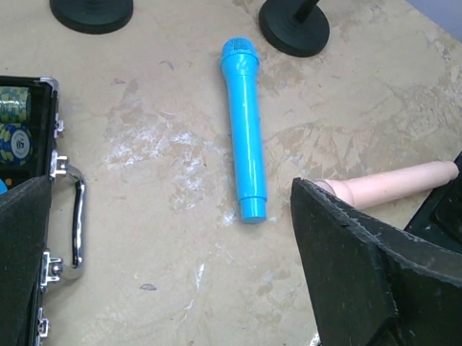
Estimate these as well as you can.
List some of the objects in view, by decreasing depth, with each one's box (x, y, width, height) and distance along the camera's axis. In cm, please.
- blue toy microphone: [220, 37, 47, 187]; 50.1 cm
- pink toy microphone: [315, 161, 144, 49]; 43.6 cm

